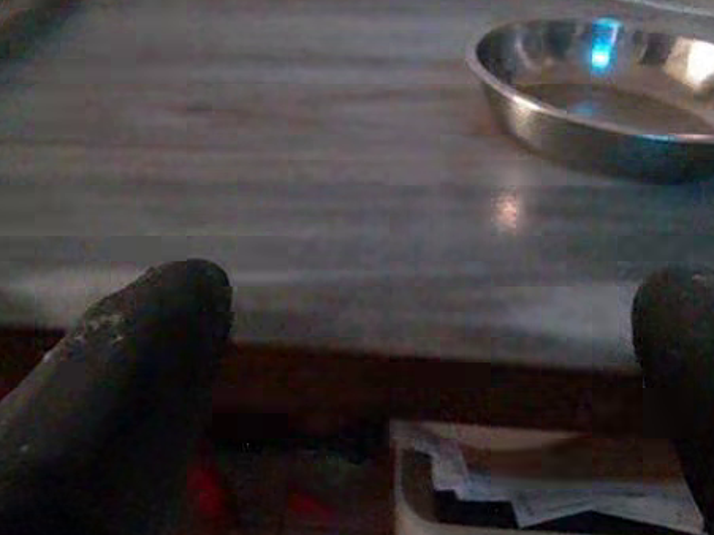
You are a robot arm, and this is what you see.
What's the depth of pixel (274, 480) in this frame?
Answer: 0.906 m.
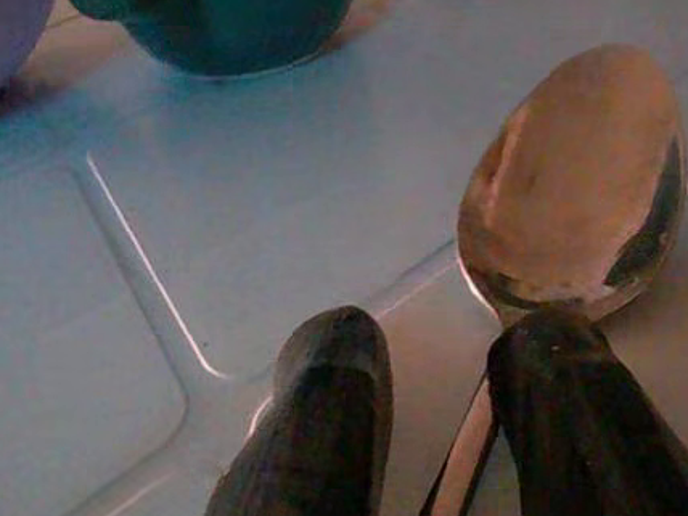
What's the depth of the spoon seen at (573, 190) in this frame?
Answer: 0.118 m.
